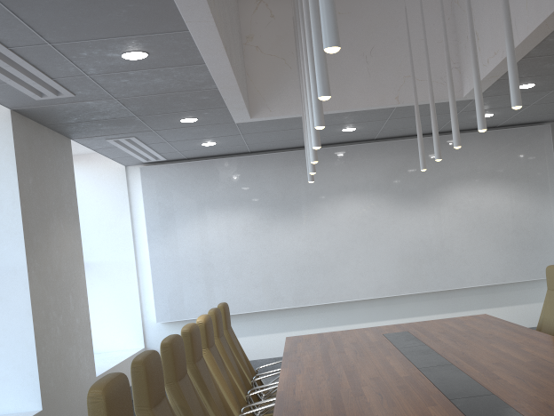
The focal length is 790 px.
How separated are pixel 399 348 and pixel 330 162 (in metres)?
6.09

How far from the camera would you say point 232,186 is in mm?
12562

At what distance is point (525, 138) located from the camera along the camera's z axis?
12.5 metres

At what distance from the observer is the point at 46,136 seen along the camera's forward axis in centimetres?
889

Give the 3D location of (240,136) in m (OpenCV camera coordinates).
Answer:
(-0.50, -0.98, 10.94)

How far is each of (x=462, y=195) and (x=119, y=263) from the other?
5566 mm

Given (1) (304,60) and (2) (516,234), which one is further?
(2) (516,234)

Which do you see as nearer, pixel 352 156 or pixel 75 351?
pixel 75 351

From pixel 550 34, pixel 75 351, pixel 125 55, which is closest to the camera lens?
pixel 125 55

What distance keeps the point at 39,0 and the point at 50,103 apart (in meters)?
2.95

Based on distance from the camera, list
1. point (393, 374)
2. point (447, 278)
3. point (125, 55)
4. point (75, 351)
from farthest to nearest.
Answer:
1. point (447, 278)
2. point (75, 351)
3. point (125, 55)
4. point (393, 374)

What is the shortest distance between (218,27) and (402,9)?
4.31 m

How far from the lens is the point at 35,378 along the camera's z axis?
7.69 m

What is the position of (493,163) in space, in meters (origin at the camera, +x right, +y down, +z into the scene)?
(3.47, -0.72, 12.46)

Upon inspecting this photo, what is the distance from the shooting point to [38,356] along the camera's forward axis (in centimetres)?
776

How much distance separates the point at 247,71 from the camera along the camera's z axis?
9.63 m

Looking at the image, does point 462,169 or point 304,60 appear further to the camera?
point 462,169

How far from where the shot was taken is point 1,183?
7.81 m

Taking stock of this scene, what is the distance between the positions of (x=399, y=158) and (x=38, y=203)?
6.11 meters

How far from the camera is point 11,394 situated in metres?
7.69

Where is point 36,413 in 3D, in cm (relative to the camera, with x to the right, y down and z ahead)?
(-224, 193, 752)

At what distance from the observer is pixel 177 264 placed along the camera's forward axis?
12513mm

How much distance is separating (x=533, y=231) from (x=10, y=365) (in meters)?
8.21
